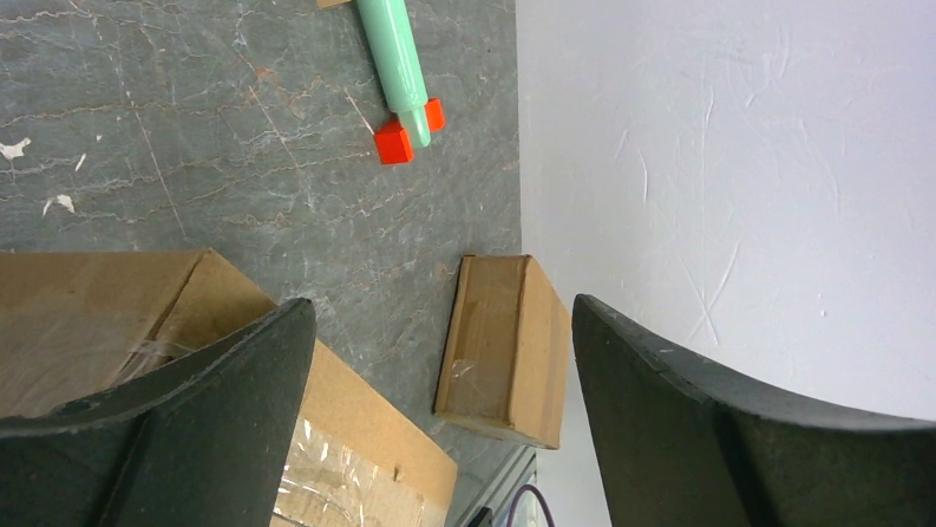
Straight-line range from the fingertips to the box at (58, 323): 9.8 cm.
